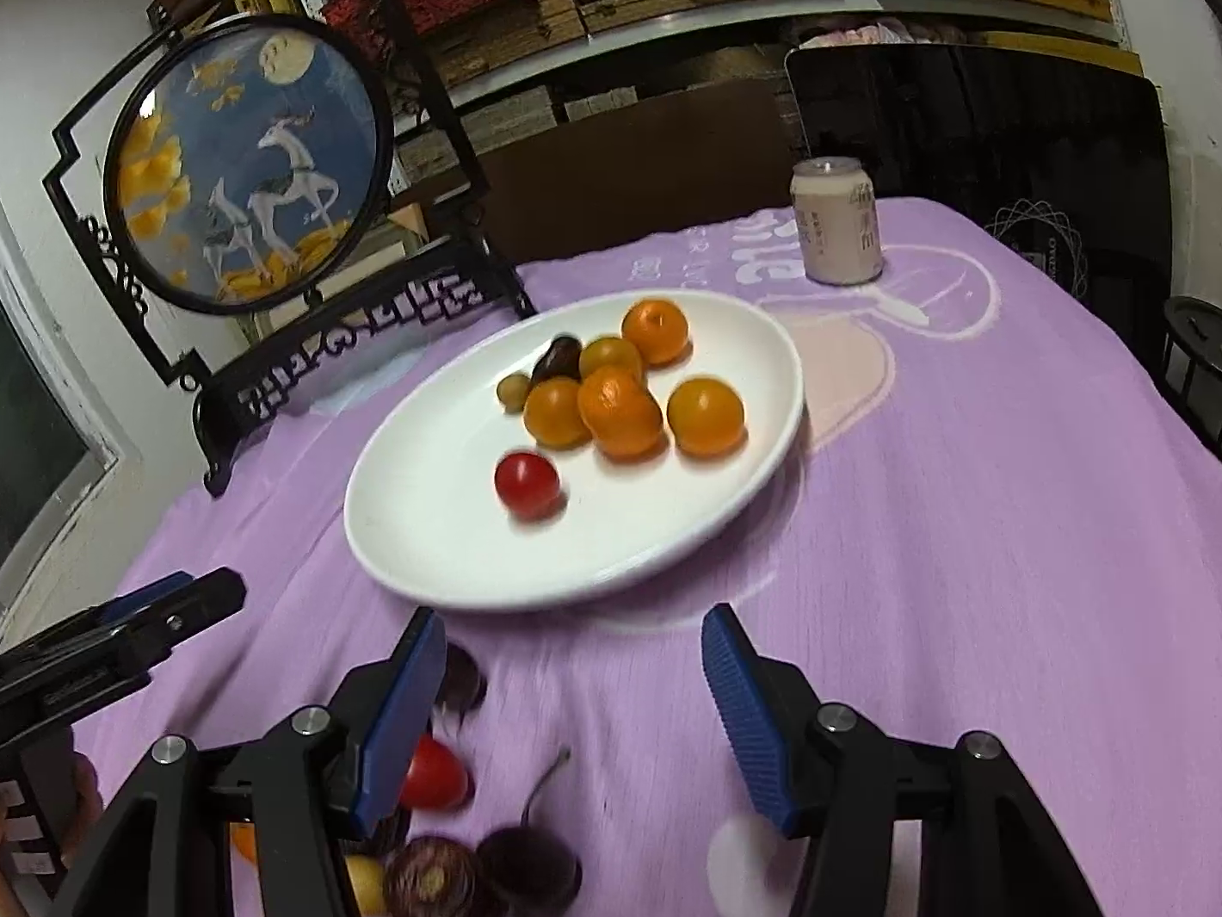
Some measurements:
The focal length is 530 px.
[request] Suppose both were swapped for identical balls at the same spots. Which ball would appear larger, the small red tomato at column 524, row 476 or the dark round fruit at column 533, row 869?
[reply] the dark round fruit
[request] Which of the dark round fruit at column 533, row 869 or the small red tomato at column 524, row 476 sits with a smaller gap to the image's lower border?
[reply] the dark round fruit
